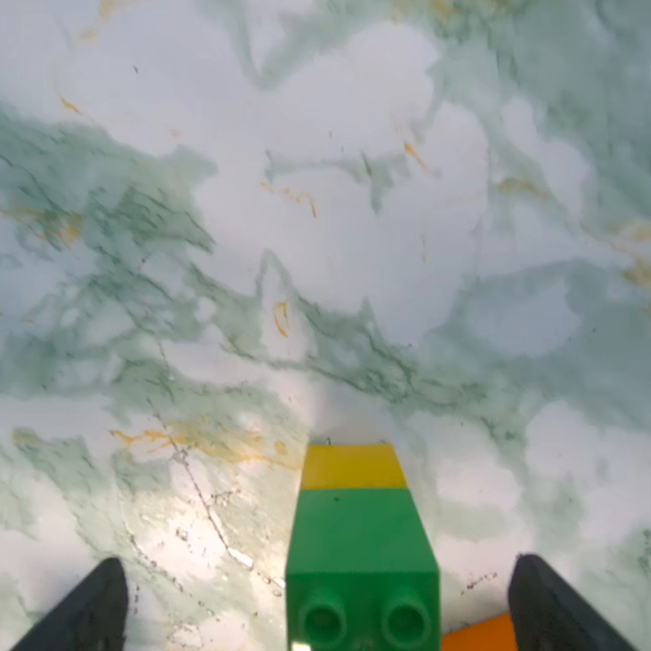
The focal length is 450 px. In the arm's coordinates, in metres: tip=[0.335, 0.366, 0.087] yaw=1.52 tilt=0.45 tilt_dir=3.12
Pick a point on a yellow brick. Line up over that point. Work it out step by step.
Yellow brick: pixel (338, 466)
Where the gripper would land: (310, 583)
Offset right in the image ≈ 0.009 m
Offset up in the image ≈ 0.007 m
Image right, in the arm's axes = (cos(yaw), sin(yaw)) = (cos(1.52), sin(1.52)) = (0.051, 0.999)
Image up, in the arm's axes = (-sin(yaw), cos(yaw)) = (-0.999, 0.051)
Move = offset right × image right + offset up × image up = 0.009 × (0.051, 0.999) + 0.007 × (-0.999, 0.051) = (-0.007, 0.009) m
Goal = tip + move = (0.335, 0.366) + (-0.007, 0.009) = (0.328, 0.375) m
Distance to move = √((-0.007)² + 0.009²) = 0.011 m
Lined up to begin with (within 0.02 m)? 0.011 < 0.02, so yes
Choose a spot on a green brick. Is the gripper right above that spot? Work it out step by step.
Green brick: pixel (360, 560)
Where the gripper would land: (310, 583)
Offset right in the image ≈ 0.011 m
Offset up in the image ≈ 0.005 m
Image right, in the arm's axes = (cos(yaw), sin(yaw)) = (cos(1.52), sin(1.52)) = (0.051, 0.999)
Image up, in the arm's axes = (-sin(yaw), cos(yaw)) = (-0.999, 0.051)
Move = offset right × image right + offset up × image up = 0.011 × (0.051, 0.999) + 0.005 × (-0.999, 0.051) = (-0.004, 0.011) m
Goal = tip + move = (0.335, 0.366) + (-0.004, 0.011) = (0.331, 0.377) m
Distance to move = √((-0.004)² + 0.011²) = 0.012 m
Lined up (within 0.02 m)? 0.012 < 0.02, so yes
